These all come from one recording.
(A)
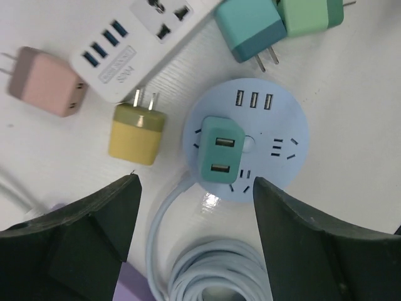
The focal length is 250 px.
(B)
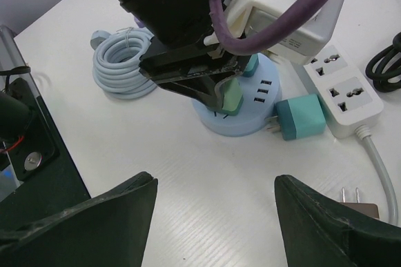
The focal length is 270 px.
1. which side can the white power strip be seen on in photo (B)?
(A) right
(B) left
A
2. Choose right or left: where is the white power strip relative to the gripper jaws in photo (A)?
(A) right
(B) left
B
